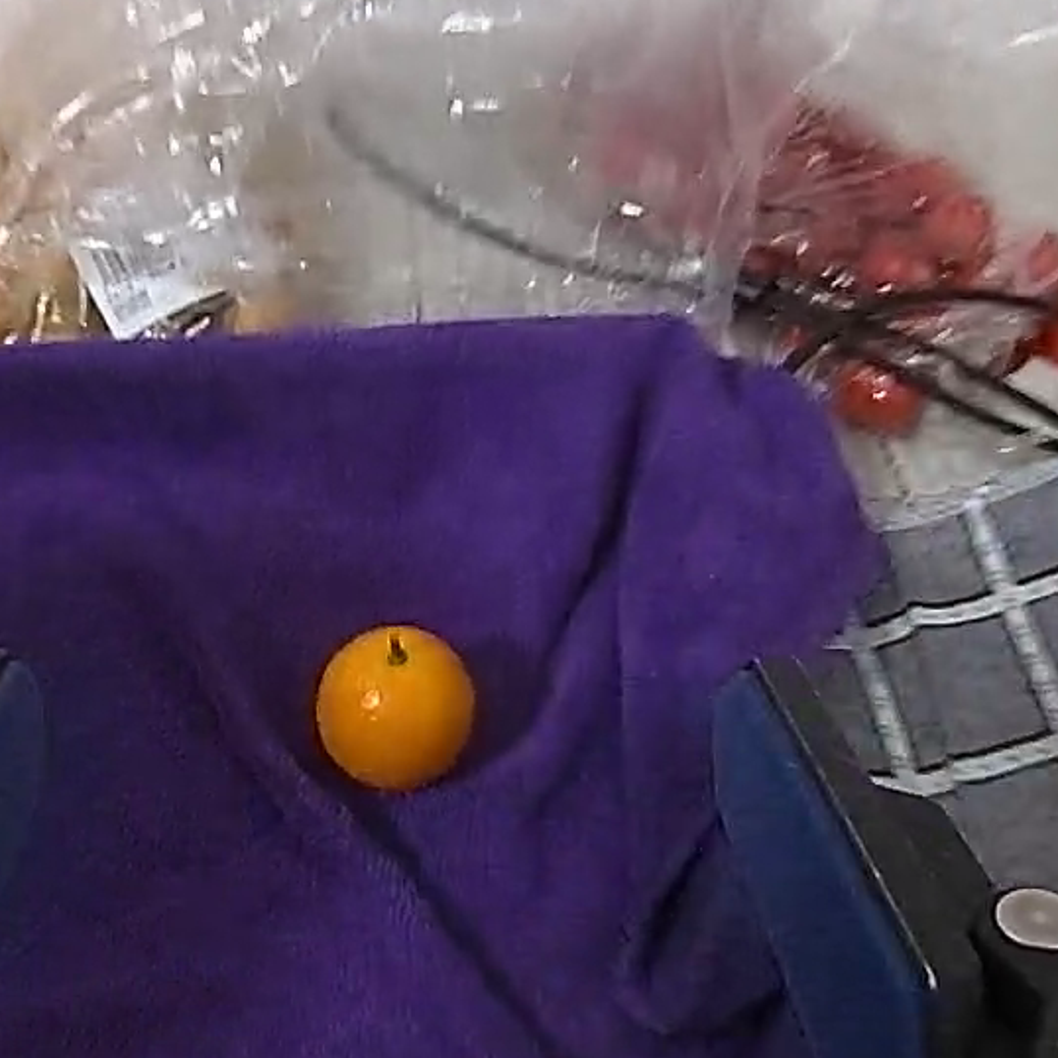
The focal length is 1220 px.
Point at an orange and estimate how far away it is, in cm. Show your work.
Location: (394, 705)
Endpoints: (323, 744), (467, 672)
Span in the image = √((467 - 323)² + (744 - 672)²) = 161 px
Real span ≈ 3.2 cm
Depth = focal length · real span / span in the image = 1220 · 3.2 / 161 = 24.2 cm
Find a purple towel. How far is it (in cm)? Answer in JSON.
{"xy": [274, 1023], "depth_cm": 20.3}
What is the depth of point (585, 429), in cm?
27.9
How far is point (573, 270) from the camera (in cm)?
31.4
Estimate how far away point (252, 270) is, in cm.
32.2
